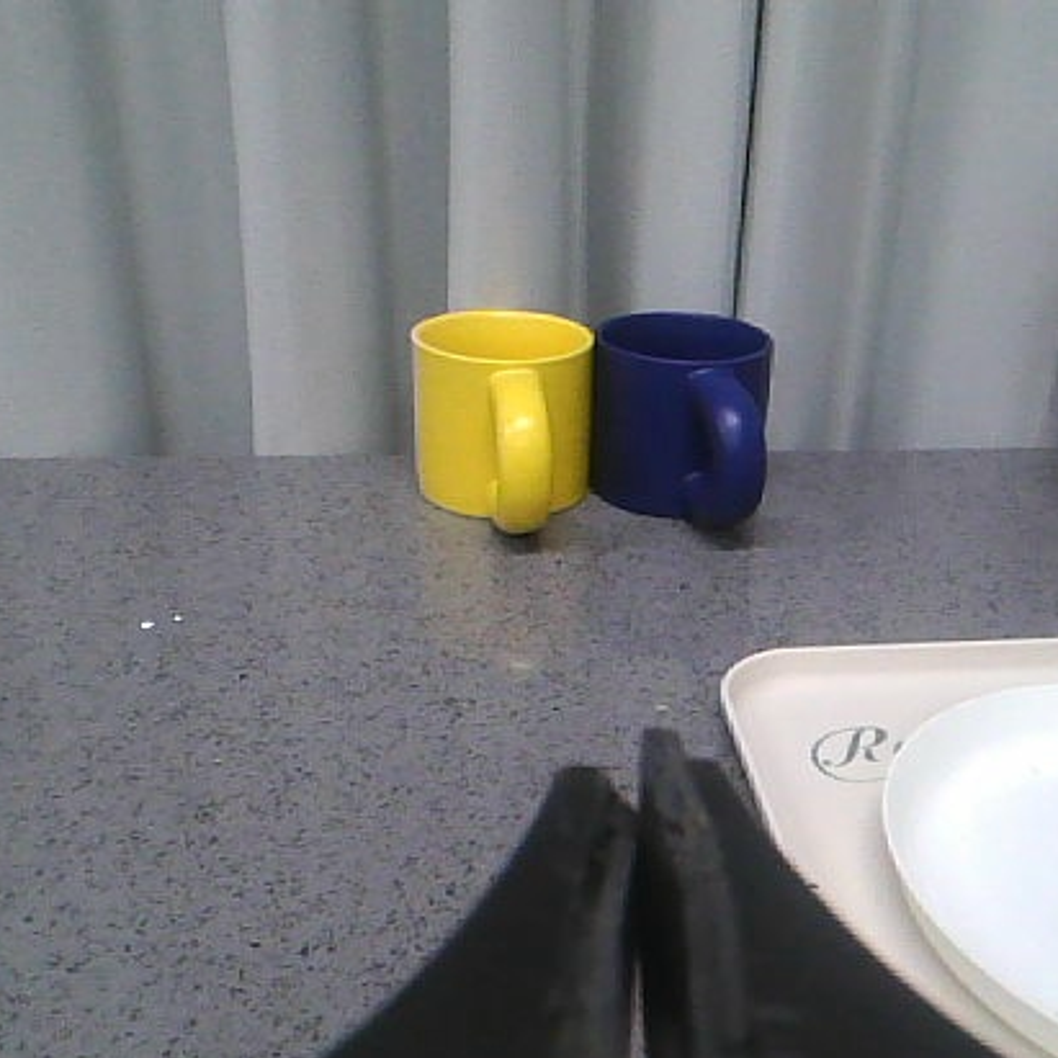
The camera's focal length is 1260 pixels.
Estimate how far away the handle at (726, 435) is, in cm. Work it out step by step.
Real span ≈ 7.4 cm
Endpoints: (722, 527), (729, 370)
Apparent span = √((729 - 722)² + (527 - 370)²) = 157 px
Distance from the camera = focal length × real span / apparent span = 1260 × 7.4 / 157 = 59.4 cm
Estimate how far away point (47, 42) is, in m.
0.586
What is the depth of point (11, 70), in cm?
58.5
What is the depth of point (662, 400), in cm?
60.2
